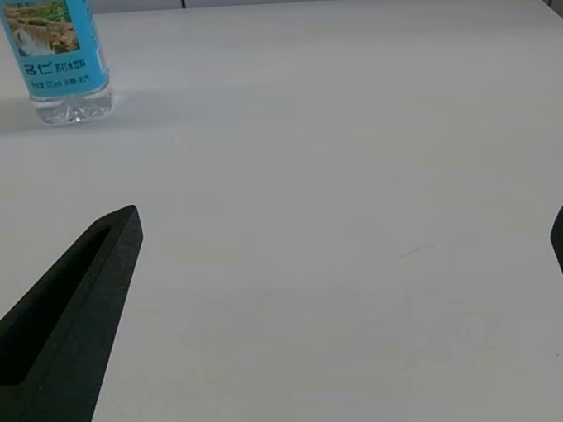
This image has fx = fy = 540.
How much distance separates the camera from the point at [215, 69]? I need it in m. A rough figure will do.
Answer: 0.45 metres
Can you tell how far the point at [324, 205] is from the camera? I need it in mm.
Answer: 298 millimetres
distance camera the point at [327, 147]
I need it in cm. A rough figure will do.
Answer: 35 centimetres
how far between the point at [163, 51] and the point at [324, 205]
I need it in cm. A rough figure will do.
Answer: 27 centimetres
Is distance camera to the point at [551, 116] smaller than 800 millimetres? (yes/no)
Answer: yes
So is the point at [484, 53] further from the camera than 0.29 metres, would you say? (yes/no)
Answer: yes
